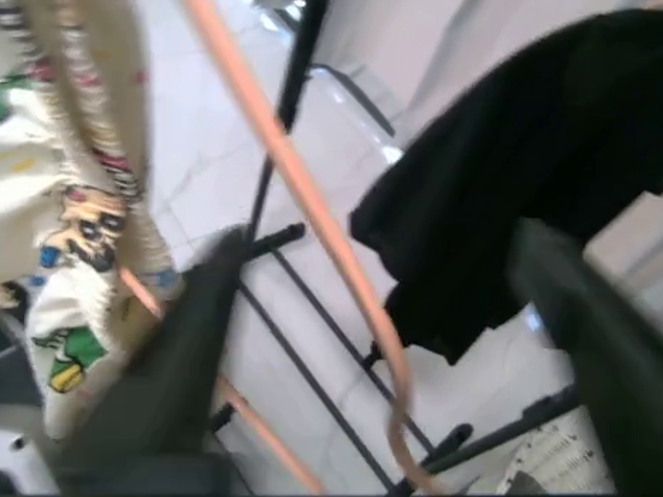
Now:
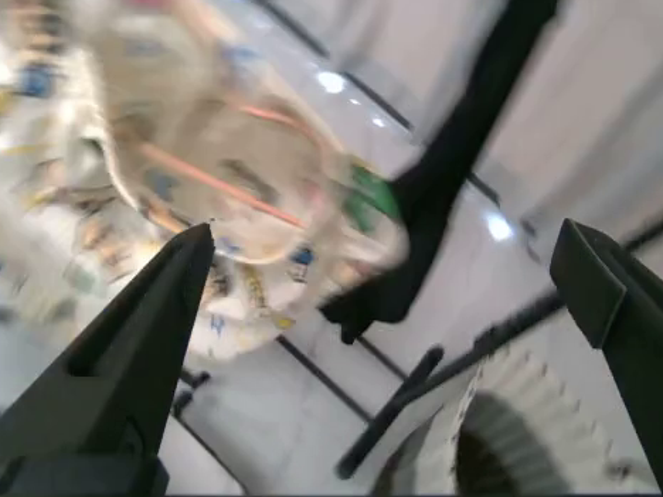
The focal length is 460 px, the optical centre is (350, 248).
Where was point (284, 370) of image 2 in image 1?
[312, 412]
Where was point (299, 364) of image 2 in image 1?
[328, 410]
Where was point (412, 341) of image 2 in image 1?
[442, 413]
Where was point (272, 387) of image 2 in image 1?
[298, 426]
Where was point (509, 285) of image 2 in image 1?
[544, 379]
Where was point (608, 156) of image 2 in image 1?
[662, 269]
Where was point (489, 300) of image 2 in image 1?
[523, 390]
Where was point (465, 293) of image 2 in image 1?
[500, 377]
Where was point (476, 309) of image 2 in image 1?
[509, 395]
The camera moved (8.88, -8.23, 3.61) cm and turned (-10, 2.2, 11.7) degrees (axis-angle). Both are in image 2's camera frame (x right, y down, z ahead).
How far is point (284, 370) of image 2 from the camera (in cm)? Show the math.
Match in image 1: (312, 412)
Lens distortion: small
With the camera's turn undone = (312, 412) rotated by (10, -2.2, -11.7) degrees = (321, 333)
Disparity in x = 321 − 284 = 37 px
Pixels from centre = 321 − 350 = -29 px
Depth = (focal length × move right − pixels from centre × move ahead) ÷ disparity = (460 × 8.88 − (-29) × 3.61) ÷ 37 = (4084.8 − (-104.69)) ÷ 37 = 4189.49 ÷ 37 = 113.2 cm
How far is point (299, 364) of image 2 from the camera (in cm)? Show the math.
Match in image 1: (328, 410)
Lens distortion: small
With the camera's turn undone = (328, 410) rotated by (10, -2.2, -11.7) degrees = (336, 328)
Disparity in x = 336 − 299 = 37 px
Pixels from centre = 336 − 350 = -14 px
Depth = (focal length × move right − pixels from centre × move ahead) ÷ disparity = (460 × 8.88 − (-14) × 3.61) ÷ 37 = (4084.8 − (-50.54)) ÷ 37 = 4135.34 ÷ 37 = 111.8 cm
